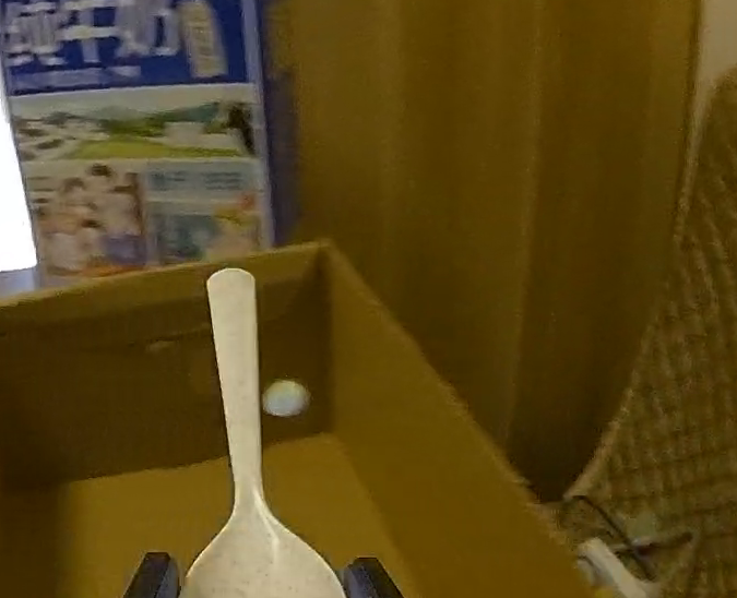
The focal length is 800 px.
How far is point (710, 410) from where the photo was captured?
0.761m

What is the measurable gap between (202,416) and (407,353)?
0.548 ft

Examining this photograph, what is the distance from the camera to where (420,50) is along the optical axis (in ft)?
2.468

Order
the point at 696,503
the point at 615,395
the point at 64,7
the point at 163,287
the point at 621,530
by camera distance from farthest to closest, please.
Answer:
1. the point at 615,395
2. the point at 621,530
3. the point at 696,503
4. the point at 64,7
5. the point at 163,287

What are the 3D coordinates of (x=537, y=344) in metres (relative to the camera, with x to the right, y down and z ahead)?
(0.197, 0.050, 0.939)

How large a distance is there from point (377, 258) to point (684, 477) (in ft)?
1.290

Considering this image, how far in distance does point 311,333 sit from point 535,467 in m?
0.644

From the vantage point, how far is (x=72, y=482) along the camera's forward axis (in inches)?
17.73

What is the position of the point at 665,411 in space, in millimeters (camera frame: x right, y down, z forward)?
(321, 114, 835)

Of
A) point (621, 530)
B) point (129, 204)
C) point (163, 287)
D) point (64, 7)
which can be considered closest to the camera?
point (163, 287)

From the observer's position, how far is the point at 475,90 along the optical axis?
0.784 metres

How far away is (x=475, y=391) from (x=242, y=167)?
455mm

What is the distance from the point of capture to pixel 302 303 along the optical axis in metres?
0.453

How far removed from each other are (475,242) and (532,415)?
0.819ft

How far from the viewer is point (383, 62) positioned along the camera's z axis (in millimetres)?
748

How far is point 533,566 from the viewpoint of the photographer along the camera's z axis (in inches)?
9.97

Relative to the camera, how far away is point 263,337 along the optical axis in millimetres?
456

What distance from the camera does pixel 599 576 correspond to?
76.2cm

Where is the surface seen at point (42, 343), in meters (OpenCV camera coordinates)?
(-0.172, 0.022, 0.409)

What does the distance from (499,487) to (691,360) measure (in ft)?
1.951

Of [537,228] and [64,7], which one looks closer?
[64,7]

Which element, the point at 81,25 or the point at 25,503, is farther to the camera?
the point at 81,25

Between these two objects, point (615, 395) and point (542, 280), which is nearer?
point (542, 280)
